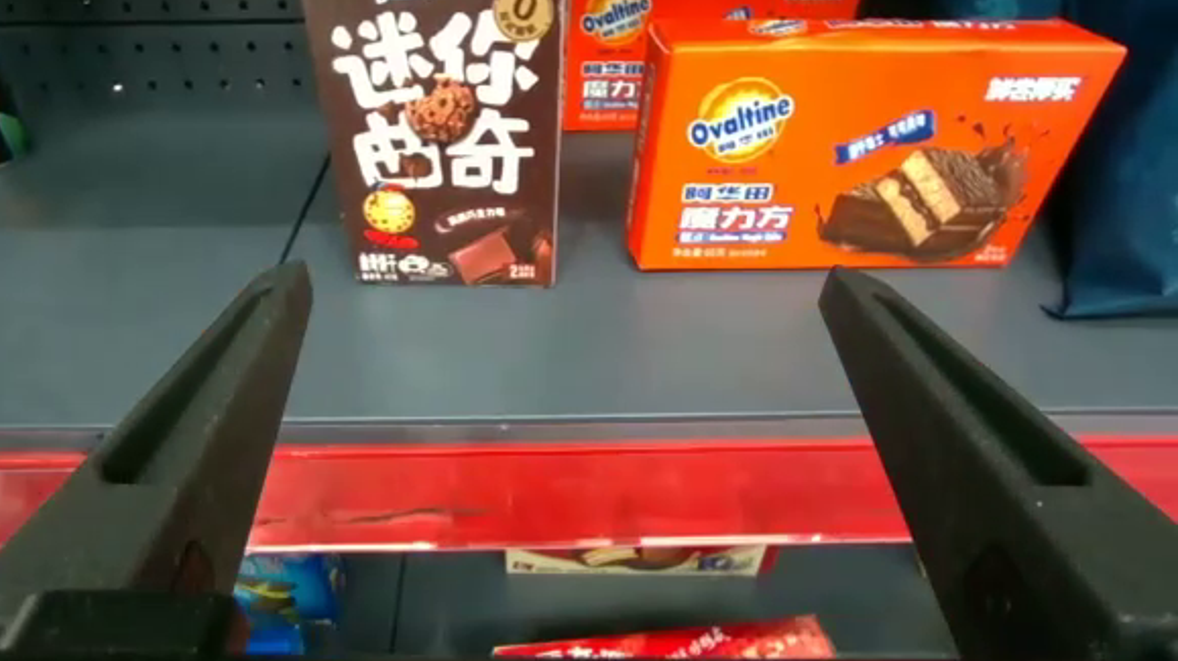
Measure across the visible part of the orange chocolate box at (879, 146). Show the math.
Actual size ≈ 17.3 cm
Edge pixels: (637, 146), (1073, 146)
Size in the image = 1073 - 637 = 436 px
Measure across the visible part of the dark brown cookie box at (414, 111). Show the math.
Actual size ≈ 8.6 cm
Edge pixels: (324, 111), (556, 111)
Size in the image = 556 - 324 = 232 px
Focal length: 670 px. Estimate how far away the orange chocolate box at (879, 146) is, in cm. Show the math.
Depth = focal length · actual size / size in the image = 670 · 17.3 / 436 = 26.6 cm
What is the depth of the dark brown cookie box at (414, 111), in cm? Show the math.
Depth = focal length · actual size / size in the image = 670 · 8.6 / 232 = 24.8 cm
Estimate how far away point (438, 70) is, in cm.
23.2
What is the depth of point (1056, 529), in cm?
6.9
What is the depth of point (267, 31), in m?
0.434
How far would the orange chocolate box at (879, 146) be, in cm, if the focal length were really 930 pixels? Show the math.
Depth = focal length · actual size / size in the image = 930 · 17.3 / 436 = 36.9 cm
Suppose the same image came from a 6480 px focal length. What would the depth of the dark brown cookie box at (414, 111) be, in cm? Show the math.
Depth = focal length · actual size / size in the image = 6480 · 8.6 / 232 = 240.2 cm
